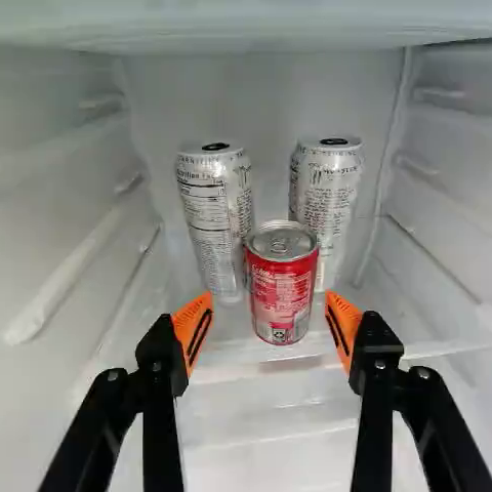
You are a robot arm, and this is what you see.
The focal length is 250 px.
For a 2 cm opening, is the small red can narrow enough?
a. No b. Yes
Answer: a
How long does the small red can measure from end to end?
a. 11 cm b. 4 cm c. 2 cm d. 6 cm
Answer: a
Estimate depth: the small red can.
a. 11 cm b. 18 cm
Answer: b
